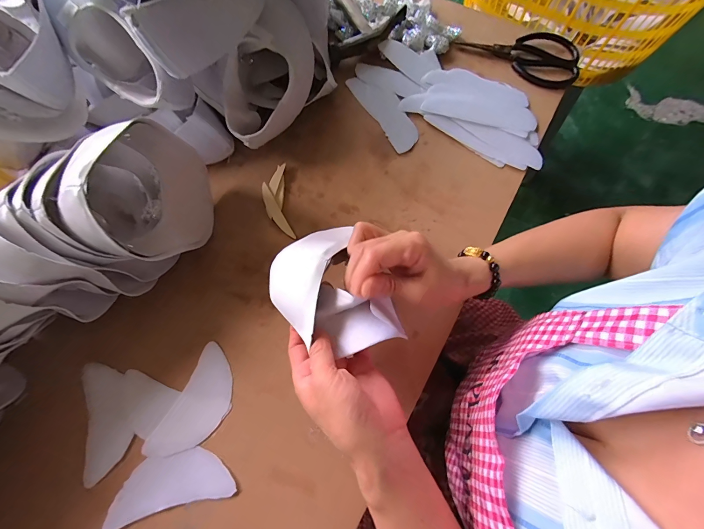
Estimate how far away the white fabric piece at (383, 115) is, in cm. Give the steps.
Endpoints: (354, 77), (409, 150)
Physical size ≈ 12.9 cm
Size in pixels = √((409 − 354)² + (150 − 77)²) = 91 px
Focal length ≈ 320 px
Depth = focal length × physical size ÷ size in pixels = 320 × 12.9 ÷ 91 = 45.4 cm
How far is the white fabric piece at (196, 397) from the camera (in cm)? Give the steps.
Endpoints: (220, 346), (149, 457)
Physical size ≈ 12.8 cm
Size in pixels = √((220 − 149)² + (457 − 346)²) = 132 px
Depth = focal length × physical size ÷ size in pixels = 320 × 12.8 ÷ 132 = 31.0 cm
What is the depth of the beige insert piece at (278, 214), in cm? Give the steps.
Endpoints: (264, 182), (292, 239)
Physical size ≈ 7.7 cm
Size in pixels = √((292 − 264)² + (239 − 182)²) = 64 px
Depth = focal length × physical size ÷ size in pixels = 320 × 7.7 ÷ 64 = 38.5 cm
